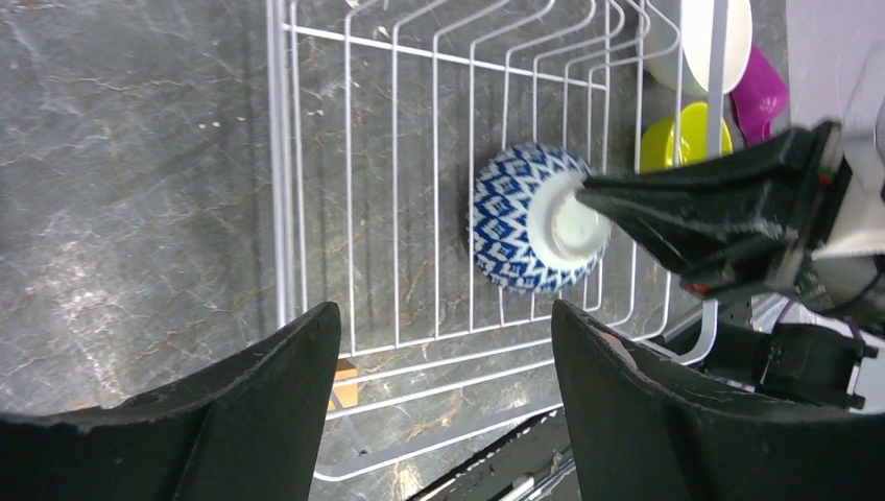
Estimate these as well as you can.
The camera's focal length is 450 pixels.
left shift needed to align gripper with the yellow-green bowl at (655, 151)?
no
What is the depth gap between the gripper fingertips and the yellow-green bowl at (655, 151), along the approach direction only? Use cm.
24.3
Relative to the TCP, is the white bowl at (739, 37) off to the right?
yes
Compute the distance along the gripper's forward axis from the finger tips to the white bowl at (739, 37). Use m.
0.342
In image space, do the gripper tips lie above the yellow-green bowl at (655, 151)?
no
